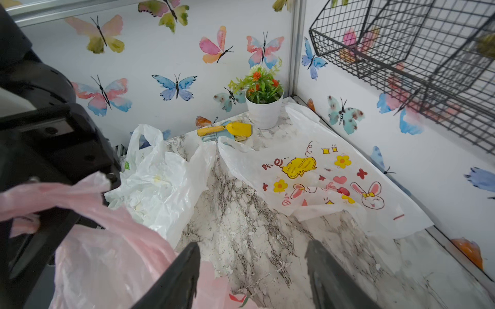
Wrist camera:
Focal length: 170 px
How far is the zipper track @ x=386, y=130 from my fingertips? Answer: not found
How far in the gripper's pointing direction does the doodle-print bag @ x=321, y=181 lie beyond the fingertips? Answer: 267 millimetres
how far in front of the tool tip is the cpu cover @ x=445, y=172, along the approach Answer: not in this picture
